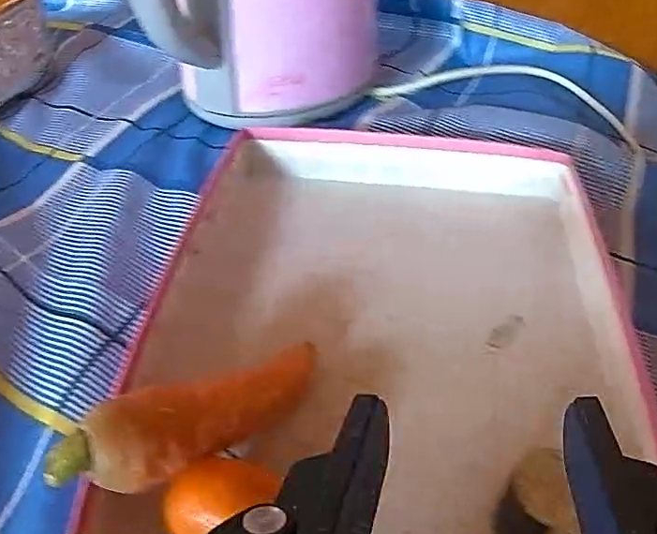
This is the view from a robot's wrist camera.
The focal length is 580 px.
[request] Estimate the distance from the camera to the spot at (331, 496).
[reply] 87 mm.
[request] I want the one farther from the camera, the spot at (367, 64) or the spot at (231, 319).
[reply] The spot at (367, 64).
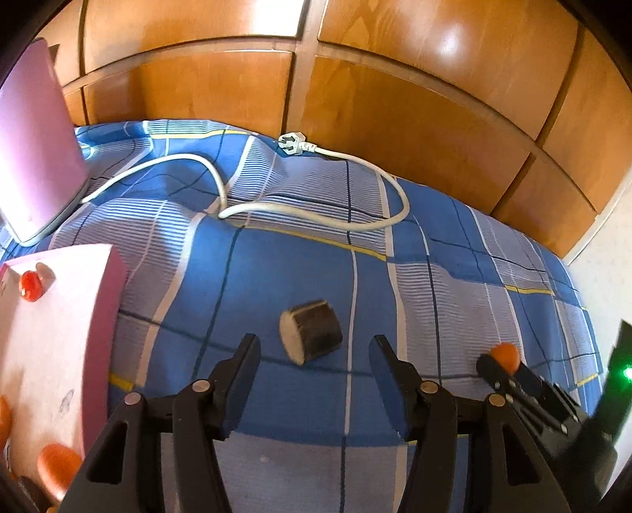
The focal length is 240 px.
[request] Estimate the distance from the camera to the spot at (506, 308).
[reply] 214 mm.
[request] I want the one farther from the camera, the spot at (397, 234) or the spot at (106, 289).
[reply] The spot at (397, 234).
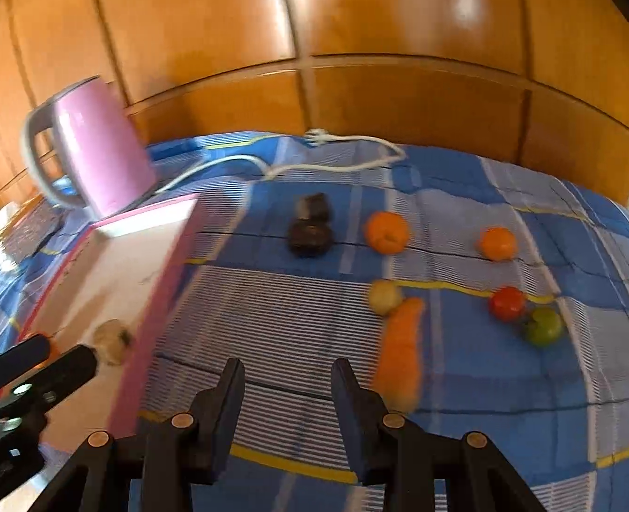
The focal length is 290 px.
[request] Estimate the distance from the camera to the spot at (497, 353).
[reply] 169 mm.
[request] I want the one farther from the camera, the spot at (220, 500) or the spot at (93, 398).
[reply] The spot at (93, 398).
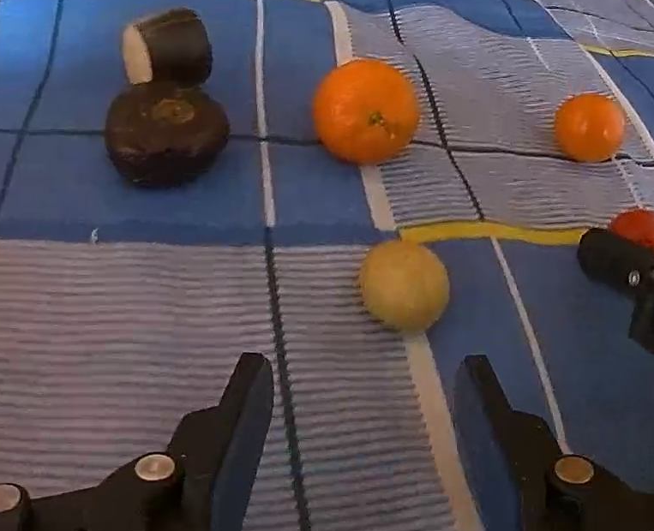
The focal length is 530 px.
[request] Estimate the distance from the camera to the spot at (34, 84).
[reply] 189 mm.
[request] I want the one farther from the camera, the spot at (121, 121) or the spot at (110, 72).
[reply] The spot at (110, 72).
